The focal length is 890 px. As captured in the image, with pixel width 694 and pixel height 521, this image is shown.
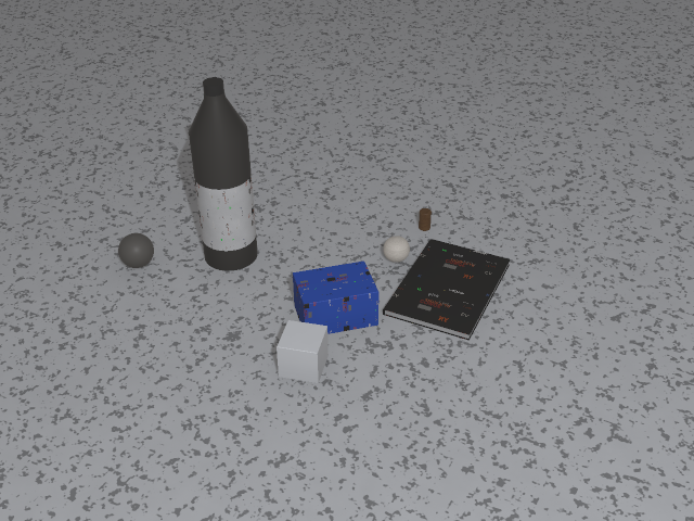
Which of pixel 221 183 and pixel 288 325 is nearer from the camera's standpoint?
pixel 288 325

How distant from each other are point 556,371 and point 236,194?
21.06 inches

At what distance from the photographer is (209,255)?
1.429m

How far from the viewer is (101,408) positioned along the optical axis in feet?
3.915

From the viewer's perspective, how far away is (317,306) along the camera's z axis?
1273 millimetres

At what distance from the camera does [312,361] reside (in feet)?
3.960

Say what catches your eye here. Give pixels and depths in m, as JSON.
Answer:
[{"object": "block", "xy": [303, 351], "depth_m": 1.199}, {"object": "box", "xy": [336, 296], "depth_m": 1.278}, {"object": "book", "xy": [448, 289], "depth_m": 1.376}, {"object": "ball", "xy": [396, 249], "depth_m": 1.420}]

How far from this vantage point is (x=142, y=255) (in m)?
1.409

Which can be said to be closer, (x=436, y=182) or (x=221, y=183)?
(x=221, y=183)

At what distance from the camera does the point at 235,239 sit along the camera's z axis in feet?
4.591

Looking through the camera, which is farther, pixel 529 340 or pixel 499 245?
pixel 499 245

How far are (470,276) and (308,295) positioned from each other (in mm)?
277

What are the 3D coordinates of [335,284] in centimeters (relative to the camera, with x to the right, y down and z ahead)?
(-1.7, 3.6, 129.9)

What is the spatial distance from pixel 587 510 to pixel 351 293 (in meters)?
0.432

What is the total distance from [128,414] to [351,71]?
1.090 meters

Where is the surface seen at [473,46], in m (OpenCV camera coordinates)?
(0.298, -0.506, 2.119)

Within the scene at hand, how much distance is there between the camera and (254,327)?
132.4cm

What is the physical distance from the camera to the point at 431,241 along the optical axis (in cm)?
147.5
